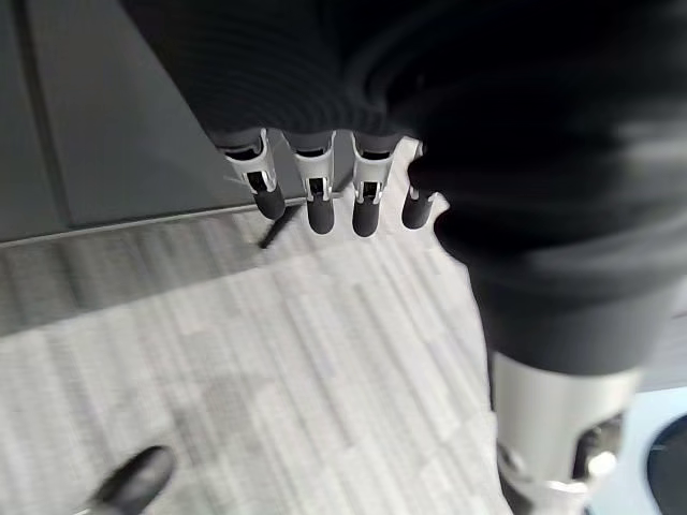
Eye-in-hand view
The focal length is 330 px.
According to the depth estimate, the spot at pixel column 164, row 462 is 48.2 cm from the camera.
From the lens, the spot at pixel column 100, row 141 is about 27.7 cm away.
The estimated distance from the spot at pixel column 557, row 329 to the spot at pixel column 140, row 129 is 33.9 cm.
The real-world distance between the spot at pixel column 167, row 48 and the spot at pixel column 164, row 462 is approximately 56.7 cm.
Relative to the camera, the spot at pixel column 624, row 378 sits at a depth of 6.5 cm.
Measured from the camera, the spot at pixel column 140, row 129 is 28.5 cm away.
